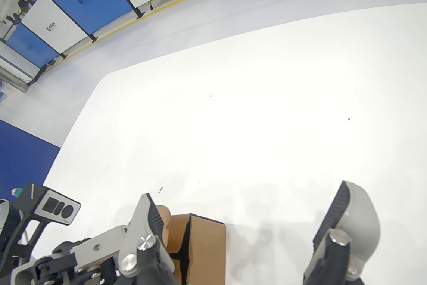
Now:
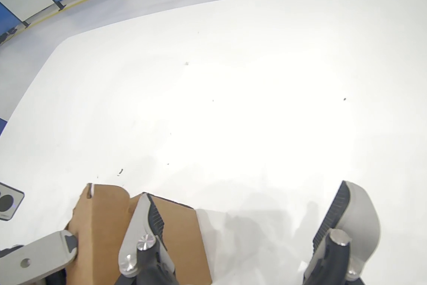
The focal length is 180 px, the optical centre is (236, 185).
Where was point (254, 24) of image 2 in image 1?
[269, 55]
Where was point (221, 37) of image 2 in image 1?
[241, 69]
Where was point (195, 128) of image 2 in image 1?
[220, 151]
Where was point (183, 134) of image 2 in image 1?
[210, 157]
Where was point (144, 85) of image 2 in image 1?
[176, 115]
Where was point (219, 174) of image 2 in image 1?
[242, 191]
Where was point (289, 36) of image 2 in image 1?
[301, 64]
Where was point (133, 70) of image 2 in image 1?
[166, 102]
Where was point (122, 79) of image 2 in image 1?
[158, 110]
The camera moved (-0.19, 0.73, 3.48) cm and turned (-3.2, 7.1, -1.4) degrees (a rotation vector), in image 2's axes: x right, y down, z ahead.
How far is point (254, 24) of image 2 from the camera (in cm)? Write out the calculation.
In image 1: (269, 55)
Lens distortion: too large to triangulate
Depth by eye ≈ 29.5 cm
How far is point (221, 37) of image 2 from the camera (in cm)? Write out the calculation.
In image 1: (241, 69)
Lens distortion: too large to triangulate
Depth by eye ≈ 30.2 cm
